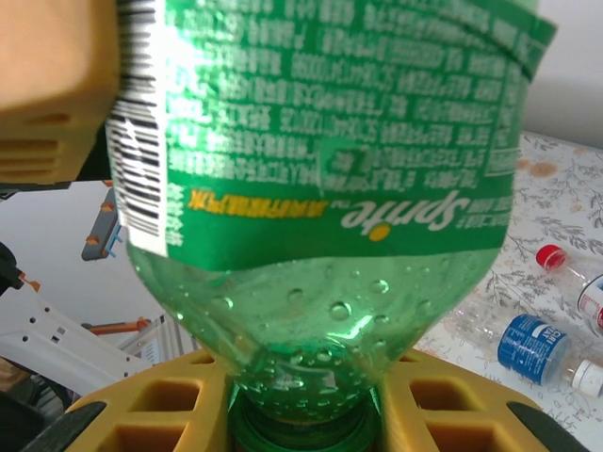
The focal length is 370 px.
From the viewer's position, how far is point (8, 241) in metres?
0.622

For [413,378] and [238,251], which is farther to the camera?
[413,378]

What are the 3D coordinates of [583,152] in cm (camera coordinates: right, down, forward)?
(47.2, -12.3, 61.7)

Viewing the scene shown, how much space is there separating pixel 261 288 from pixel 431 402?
0.041 metres

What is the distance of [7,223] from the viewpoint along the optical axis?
60.9cm

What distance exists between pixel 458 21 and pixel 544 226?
61.2cm

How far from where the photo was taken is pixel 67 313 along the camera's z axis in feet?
2.361

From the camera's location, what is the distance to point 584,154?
0.612m

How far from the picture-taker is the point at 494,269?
21.03 inches

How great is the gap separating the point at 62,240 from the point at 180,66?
0.748 meters

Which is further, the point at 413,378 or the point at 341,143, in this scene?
the point at 413,378

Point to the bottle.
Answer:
[331,140]

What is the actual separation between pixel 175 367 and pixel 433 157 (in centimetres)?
6.3

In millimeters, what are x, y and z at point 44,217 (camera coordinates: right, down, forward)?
(-441, -14, 630)

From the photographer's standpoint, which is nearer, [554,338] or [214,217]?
[214,217]

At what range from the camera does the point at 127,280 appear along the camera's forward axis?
29.23 inches

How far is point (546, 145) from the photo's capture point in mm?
665

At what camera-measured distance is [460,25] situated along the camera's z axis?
0.137 ft
